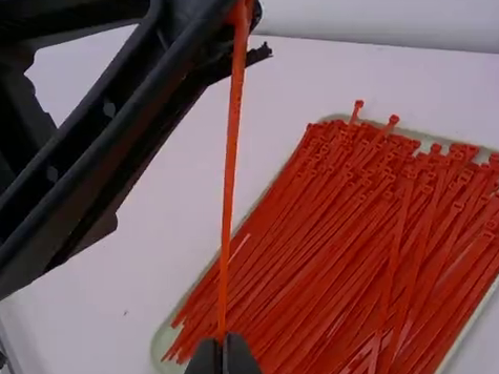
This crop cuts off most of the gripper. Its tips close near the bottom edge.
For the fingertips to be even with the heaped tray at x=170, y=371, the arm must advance 26.0 centimeters.
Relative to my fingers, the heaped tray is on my left.
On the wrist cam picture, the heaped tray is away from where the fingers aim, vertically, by 28.8 centimeters down.
